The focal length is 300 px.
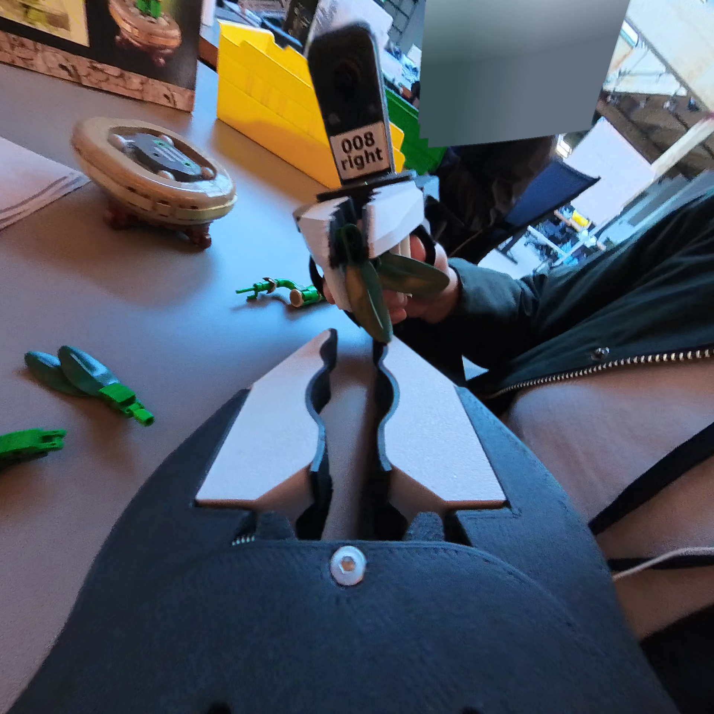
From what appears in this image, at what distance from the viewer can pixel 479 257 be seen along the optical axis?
3.767ft

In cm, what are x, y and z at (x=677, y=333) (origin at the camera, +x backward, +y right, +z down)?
(-20.8, 22.3, -1.6)

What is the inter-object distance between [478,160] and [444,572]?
1.095m

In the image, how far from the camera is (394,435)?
0.258ft

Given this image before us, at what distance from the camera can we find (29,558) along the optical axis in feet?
0.373

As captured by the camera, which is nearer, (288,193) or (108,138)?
(108,138)

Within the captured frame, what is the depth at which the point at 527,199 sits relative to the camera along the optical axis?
1.097 meters

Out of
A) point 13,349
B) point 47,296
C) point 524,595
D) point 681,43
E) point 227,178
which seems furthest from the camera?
point 681,43

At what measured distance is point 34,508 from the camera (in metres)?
0.122

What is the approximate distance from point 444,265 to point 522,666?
24.6 centimetres

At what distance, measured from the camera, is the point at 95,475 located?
0.452ft

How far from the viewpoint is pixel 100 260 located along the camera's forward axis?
0.206m

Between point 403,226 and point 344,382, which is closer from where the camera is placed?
point 403,226

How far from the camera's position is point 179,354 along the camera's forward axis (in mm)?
193

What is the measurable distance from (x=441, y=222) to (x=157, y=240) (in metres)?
0.938

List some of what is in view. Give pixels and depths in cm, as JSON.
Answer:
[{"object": "table", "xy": [174, 328], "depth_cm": 20.3}]

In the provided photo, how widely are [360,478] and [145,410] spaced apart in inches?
5.26

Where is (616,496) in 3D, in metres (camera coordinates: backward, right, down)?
(-0.192, 0.166, 0.089)
